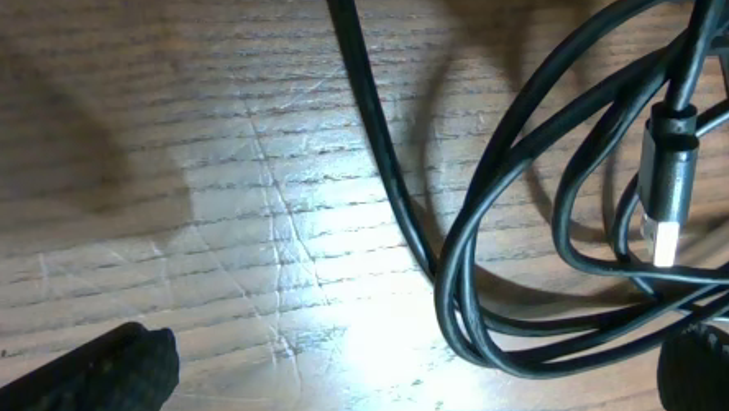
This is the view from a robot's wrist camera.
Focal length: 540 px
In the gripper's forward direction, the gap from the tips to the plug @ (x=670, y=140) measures 0.7 inches.
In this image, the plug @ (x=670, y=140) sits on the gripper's right.
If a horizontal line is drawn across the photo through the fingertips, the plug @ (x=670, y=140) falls above it.
